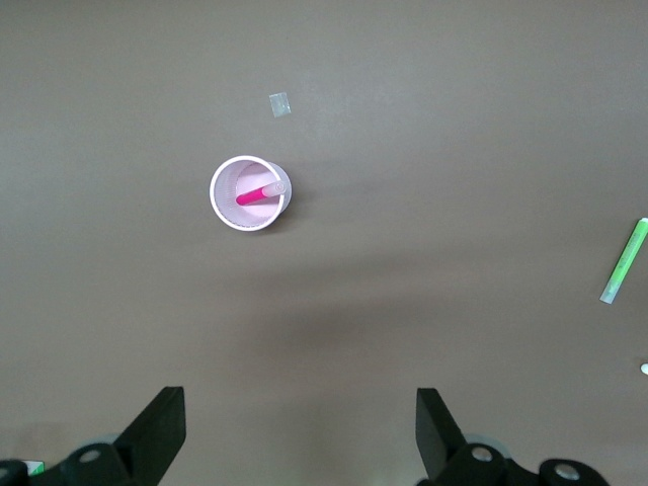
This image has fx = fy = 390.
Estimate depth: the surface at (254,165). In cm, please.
roughly 55.0 cm
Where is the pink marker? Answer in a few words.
In the white cup
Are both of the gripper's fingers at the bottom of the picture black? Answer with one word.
Yes
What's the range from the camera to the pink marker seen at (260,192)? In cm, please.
roughly 50.8 cm
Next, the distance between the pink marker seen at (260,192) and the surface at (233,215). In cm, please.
roughly 4.8 cm
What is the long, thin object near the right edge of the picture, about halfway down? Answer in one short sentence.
It is a green marker.
